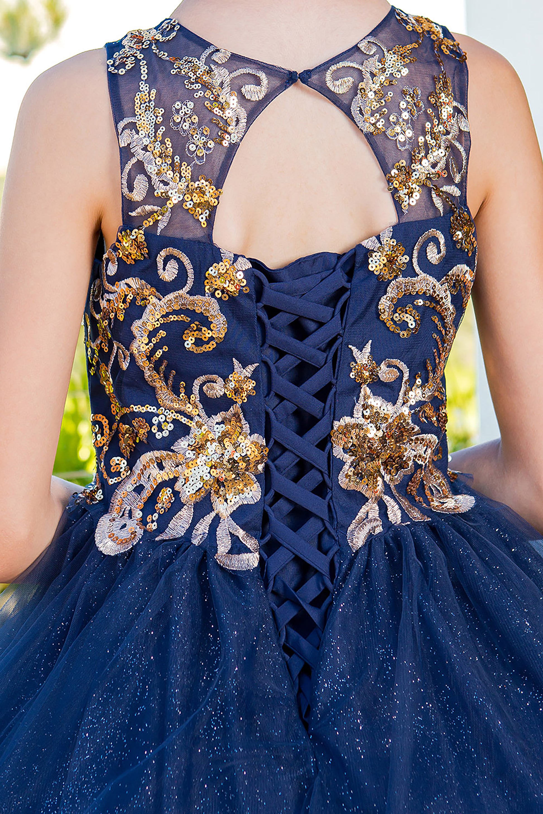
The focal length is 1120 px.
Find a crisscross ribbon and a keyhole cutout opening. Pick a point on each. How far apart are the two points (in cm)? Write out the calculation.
Crisscross ribbon: pixel (302, 451), depth ≈ 80.9 cm
Keyhole cutout opening: pixel (302, 184), depth ≈ 79.9 cm
Offset across the image ≈ 19.1 cm
Depth offset = 80.9 − 79.9 = 1.0 cm
Straight-line distance = √(offset across the image² + depth offset²) = √(19.1² + 1.0²) = 19.1 cm
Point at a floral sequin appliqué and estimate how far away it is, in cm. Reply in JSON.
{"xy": [395, 422], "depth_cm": 83.0}
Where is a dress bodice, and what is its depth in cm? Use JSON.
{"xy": [278, 344], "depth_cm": 80.7}
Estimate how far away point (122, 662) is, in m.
0.728
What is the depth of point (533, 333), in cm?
88.6
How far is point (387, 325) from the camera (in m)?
0.820
